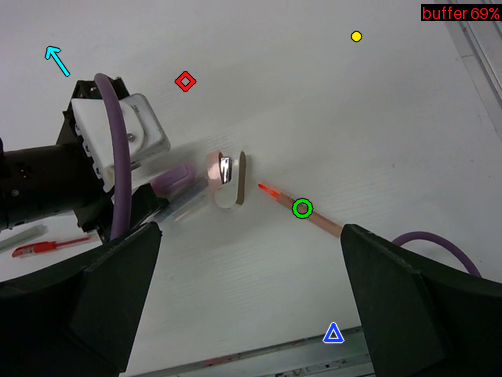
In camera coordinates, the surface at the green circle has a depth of 32.1 cm.
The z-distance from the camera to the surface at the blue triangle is 30.5 cm.
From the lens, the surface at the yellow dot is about 34.4 cm away.
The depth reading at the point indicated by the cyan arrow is 44.8 cm.
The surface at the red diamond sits 38.6 cm from the camera.
